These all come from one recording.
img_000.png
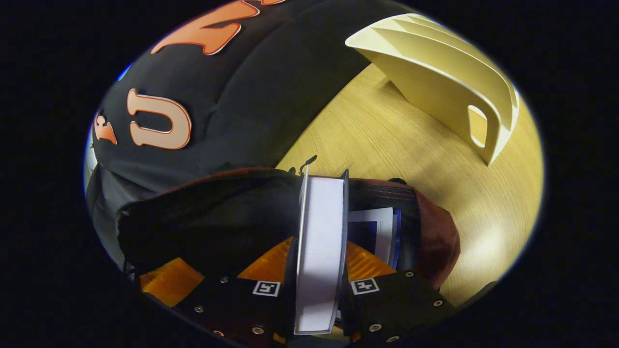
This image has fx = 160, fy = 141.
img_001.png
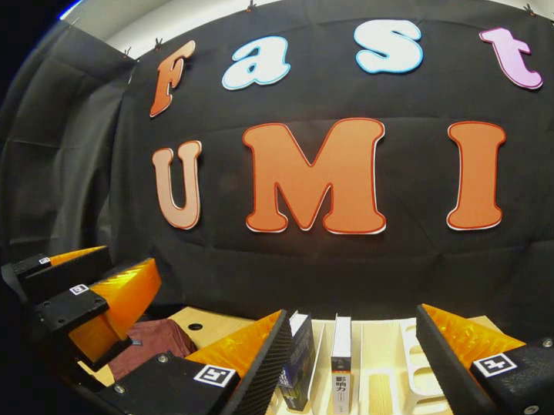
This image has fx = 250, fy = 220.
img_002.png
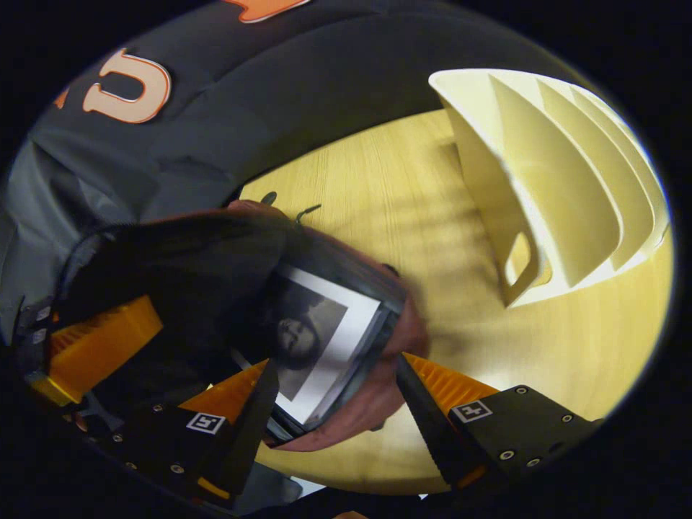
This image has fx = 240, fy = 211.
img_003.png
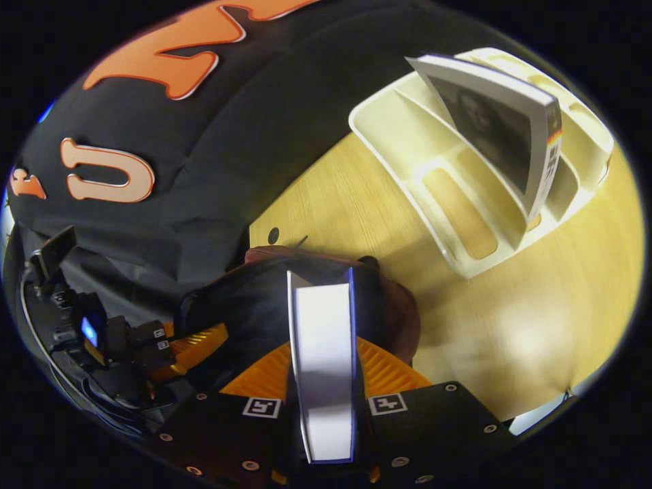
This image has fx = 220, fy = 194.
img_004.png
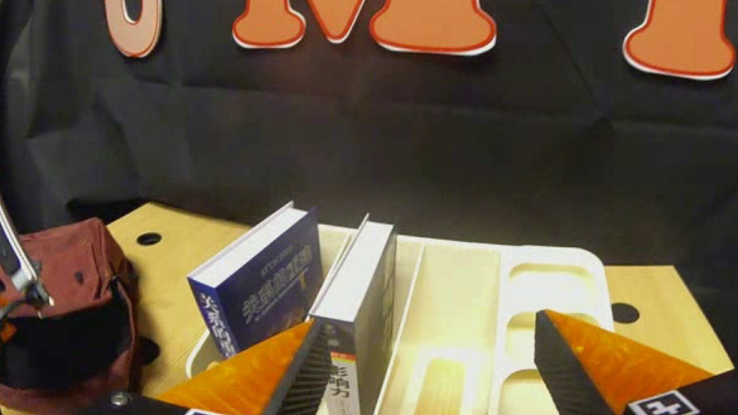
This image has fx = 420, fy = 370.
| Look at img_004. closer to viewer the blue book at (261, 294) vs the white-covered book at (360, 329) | the white-covered book |
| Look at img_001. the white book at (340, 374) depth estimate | 0.28 m |
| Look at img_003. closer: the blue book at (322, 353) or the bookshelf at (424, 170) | the blue book |
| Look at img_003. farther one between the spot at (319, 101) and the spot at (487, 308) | the spot at (319, 101) |
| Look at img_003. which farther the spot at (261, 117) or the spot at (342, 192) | the spot at (342, 192) |
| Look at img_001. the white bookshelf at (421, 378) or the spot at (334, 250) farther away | the spot at (334, 250) |
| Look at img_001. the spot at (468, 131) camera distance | 0.43 m |
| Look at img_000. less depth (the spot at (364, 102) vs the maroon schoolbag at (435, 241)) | the maroon schoolbag at (435, 241) |
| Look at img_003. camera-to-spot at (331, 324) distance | 0.11 m |
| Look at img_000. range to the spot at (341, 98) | 0.42 m |
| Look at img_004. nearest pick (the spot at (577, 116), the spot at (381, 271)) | the spot at (381, 271) |
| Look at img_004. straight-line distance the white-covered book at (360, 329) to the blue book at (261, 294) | 0.10 m |
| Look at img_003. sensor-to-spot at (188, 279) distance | 0.64 m |
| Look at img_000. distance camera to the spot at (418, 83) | 0.12 m |
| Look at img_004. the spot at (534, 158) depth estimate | 0.49 m |
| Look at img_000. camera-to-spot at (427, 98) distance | 0.14 m |
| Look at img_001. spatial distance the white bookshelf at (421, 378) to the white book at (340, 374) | 0.14 m |
